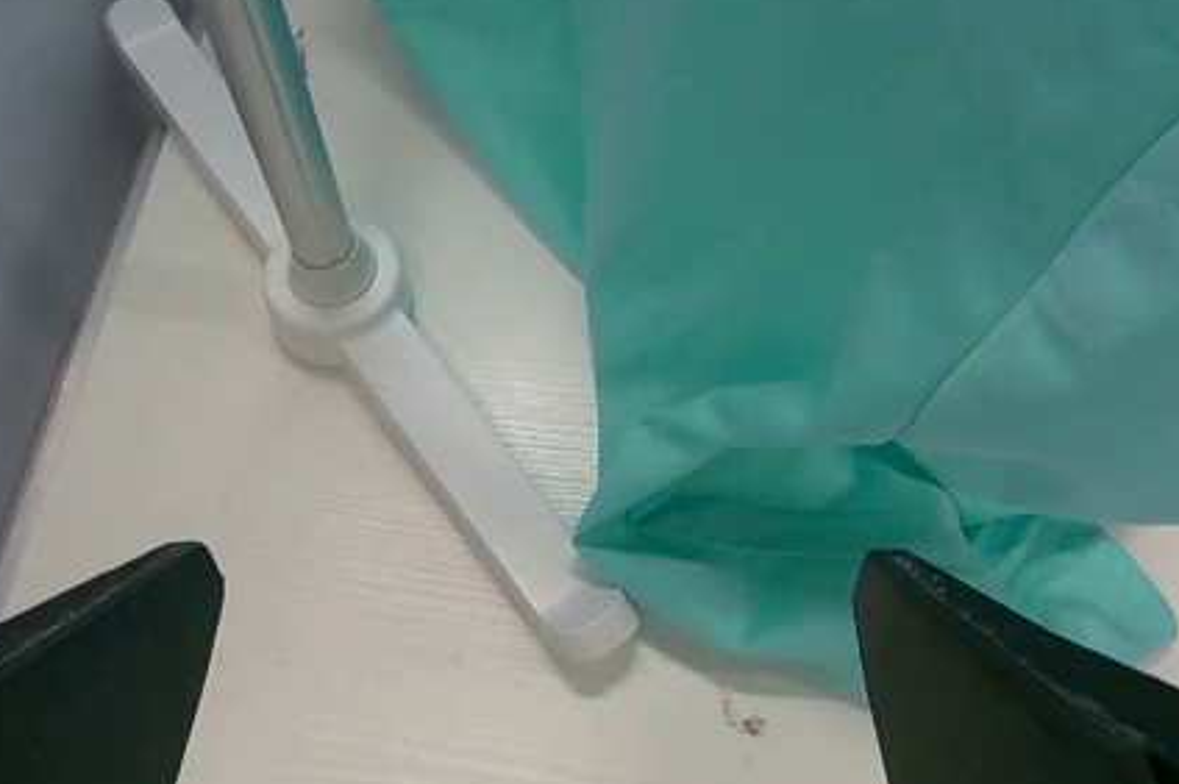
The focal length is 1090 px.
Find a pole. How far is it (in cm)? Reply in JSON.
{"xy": [312, 190], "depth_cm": 39.0}
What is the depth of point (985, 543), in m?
0.400
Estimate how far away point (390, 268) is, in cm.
44.5
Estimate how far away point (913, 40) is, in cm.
24.0
